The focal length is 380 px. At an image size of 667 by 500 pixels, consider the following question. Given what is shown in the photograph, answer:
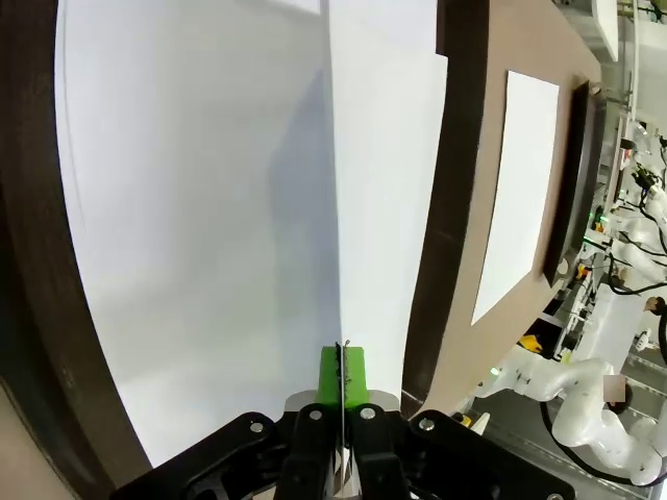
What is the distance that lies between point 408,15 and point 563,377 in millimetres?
940

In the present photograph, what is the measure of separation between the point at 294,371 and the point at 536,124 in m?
0.399

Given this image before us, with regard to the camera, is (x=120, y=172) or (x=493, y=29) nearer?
(x=120, y=172)

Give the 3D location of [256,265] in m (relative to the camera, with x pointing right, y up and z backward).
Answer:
(-0.033, -0.006, -0.166)

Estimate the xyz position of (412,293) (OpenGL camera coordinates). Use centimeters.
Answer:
(6.4, -3.3, -29.0)

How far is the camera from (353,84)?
0.534 feet

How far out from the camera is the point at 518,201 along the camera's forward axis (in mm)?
418

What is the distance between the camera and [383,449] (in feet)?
0.273

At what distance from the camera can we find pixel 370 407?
102 mm

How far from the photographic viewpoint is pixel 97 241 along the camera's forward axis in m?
0.123

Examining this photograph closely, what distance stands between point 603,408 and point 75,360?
1096 millimetres

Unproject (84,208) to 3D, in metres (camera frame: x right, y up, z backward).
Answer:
(-0.090, 0.015, -0.116)

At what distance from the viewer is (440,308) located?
0.967ft

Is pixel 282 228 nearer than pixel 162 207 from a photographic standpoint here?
No

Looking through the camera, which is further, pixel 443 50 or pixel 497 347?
pixel 497 347

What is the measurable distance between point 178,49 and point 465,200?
0.211 metres

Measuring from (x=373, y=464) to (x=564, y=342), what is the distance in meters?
2.746

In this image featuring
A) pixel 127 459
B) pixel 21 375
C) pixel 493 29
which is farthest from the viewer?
pixel 493 29

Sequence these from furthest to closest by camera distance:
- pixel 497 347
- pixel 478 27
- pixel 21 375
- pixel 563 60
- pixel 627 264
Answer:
pixel 627 264
pixel 497 347
pixel 563 60
pixel 478 27
pixel 21 375

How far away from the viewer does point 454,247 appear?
0.273 metres

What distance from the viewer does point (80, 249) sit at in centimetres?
11.9

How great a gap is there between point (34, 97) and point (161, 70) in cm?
4.9

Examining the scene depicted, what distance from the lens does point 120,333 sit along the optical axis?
5.51 inches
